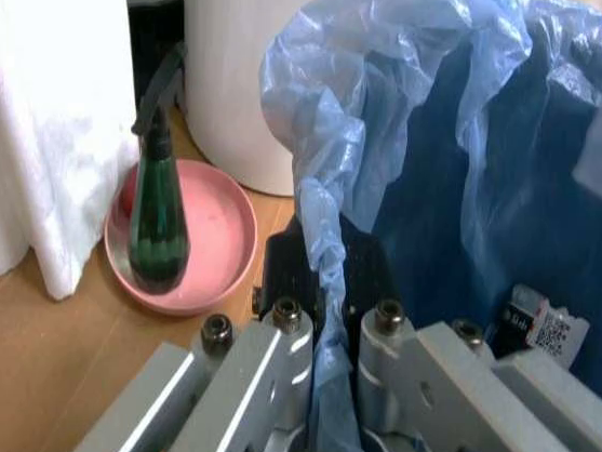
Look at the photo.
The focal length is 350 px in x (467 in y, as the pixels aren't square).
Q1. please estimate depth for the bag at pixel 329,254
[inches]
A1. About 4.1 in.

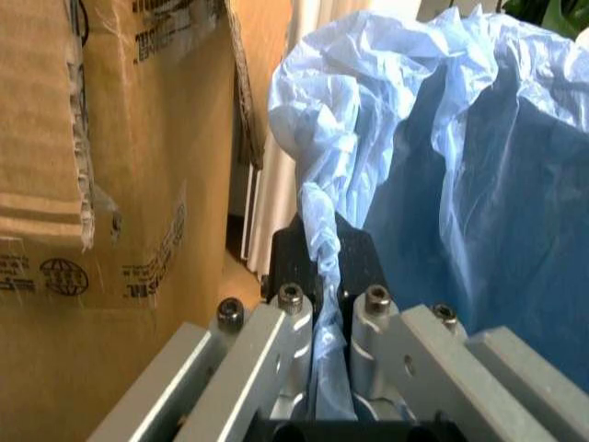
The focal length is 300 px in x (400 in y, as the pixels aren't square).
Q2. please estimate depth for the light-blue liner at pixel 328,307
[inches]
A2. About 3.9 in.

